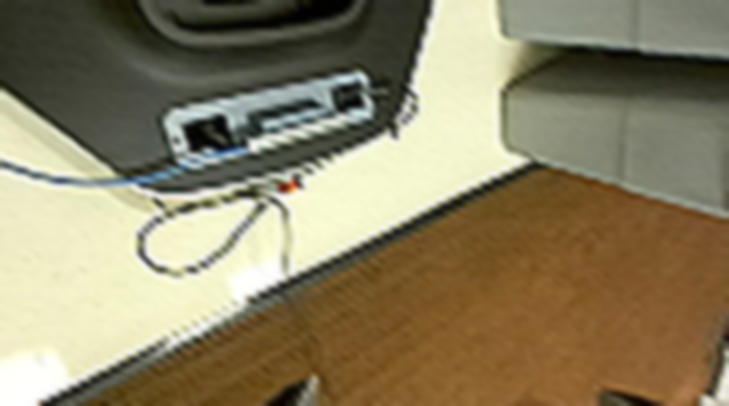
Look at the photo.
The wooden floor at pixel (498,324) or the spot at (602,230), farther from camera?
The spot at (602,230)
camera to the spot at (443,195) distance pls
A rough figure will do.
Approximately 1151 mm
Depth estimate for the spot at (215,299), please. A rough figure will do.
Approximately 870 mm
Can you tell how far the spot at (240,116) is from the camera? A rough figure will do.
Approximately 434 mm
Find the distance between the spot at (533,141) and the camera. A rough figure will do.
Approximately 1150 mm
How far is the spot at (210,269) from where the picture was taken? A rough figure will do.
Approximately 837 mm
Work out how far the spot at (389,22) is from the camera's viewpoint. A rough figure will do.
Approximately 508 mm
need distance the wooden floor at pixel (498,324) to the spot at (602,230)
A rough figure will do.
Approximately 660 mm
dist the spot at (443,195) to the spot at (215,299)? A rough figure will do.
Approximately 599 mm
